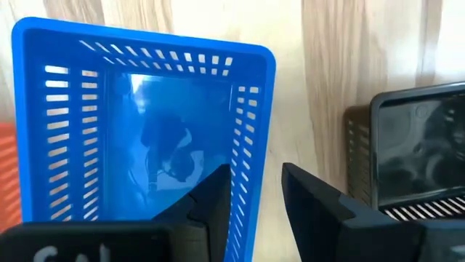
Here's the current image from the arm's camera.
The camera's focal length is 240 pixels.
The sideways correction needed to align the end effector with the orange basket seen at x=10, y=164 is 15.7cm to the left.
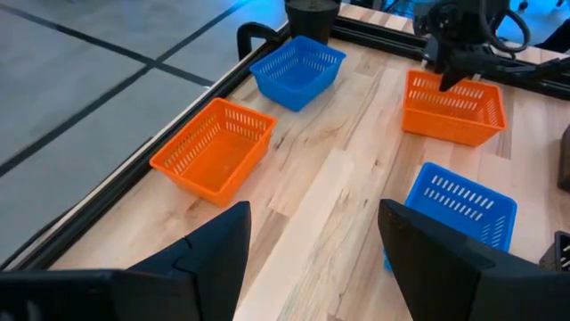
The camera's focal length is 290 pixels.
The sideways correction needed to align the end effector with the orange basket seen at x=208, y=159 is 13.4cm to the left.
